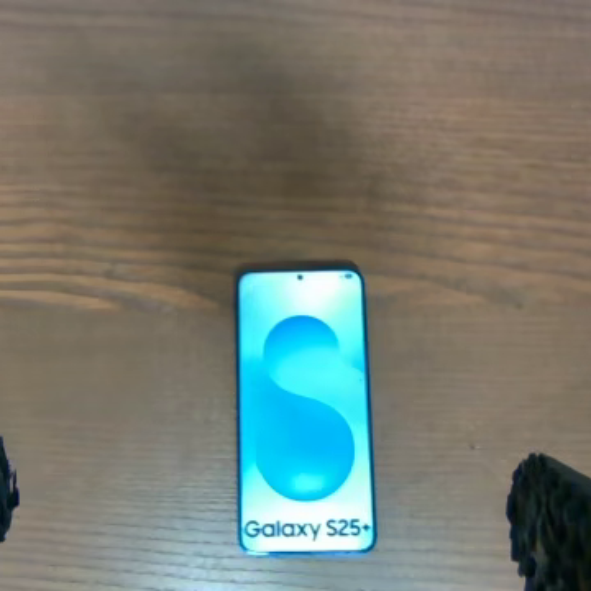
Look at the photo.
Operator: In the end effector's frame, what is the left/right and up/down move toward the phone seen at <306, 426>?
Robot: The in-plane displacement from the gripper axis to the phone seen at <306, 426> amounts to 1.0 inches right and 4.9 inches down.
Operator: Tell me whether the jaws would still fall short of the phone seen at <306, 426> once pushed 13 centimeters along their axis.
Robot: yes
